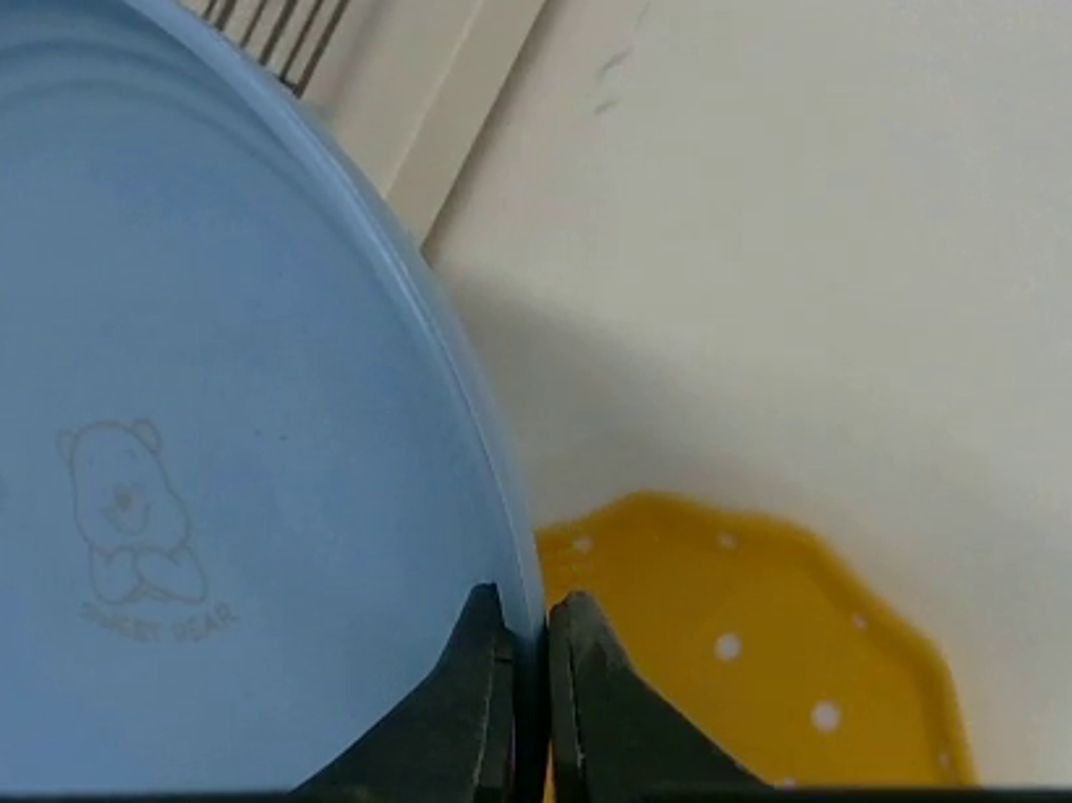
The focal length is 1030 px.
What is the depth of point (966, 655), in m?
0.294
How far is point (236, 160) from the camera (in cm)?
14.8
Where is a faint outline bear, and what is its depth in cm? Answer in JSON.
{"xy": [129, 513], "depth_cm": 18.7}
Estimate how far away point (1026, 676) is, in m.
0.286
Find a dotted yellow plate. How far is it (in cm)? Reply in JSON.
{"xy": [738, 618], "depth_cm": 31.7}
